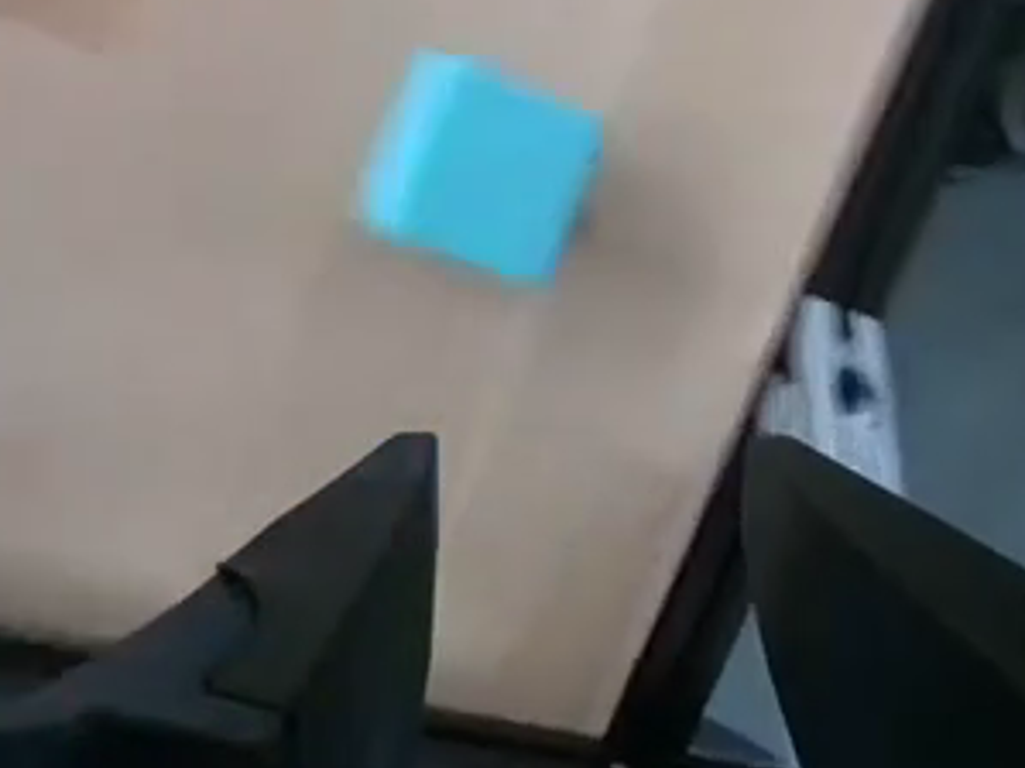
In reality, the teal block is 1.6 inches wide.
